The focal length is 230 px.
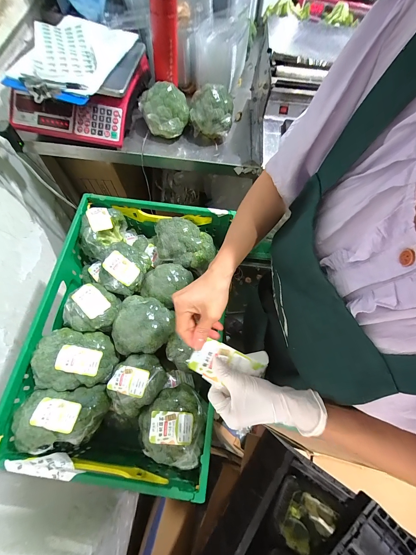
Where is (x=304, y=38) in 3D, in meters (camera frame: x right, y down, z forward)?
(0.242, -0.608, 0.671)

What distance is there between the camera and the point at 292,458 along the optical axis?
41.6 centimetres

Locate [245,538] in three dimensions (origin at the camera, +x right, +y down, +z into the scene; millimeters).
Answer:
(65, 471, 368)

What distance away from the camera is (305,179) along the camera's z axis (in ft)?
1.011

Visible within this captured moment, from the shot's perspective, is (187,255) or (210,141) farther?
(210,141)

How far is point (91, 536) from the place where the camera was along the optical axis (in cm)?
37.0

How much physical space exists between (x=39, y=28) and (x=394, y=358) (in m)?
0.974

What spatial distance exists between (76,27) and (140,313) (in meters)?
0.763

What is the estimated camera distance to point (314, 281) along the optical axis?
0.777ft

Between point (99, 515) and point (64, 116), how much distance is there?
0.924 m

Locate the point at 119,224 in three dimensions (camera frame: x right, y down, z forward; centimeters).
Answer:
(-22.6, -12.6, 58.2)

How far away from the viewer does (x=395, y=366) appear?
187 mm

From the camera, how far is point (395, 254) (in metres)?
0.191

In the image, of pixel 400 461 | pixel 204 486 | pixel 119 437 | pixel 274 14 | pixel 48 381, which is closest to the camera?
pixel 400 461

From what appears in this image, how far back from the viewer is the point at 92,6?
0.674 metres

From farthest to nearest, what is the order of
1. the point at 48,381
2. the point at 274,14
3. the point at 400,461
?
1. the point at 274,14
2. the point at 48,381
3. the point at 400,461

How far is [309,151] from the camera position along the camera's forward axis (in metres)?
0.269

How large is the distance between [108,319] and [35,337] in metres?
0.147

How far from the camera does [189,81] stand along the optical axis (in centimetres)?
74.8

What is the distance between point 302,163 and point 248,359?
0.825 ft

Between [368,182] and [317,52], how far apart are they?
0.676 m

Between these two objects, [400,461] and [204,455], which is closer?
[400,461]

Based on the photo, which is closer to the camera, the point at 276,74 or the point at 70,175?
the point at 276,74
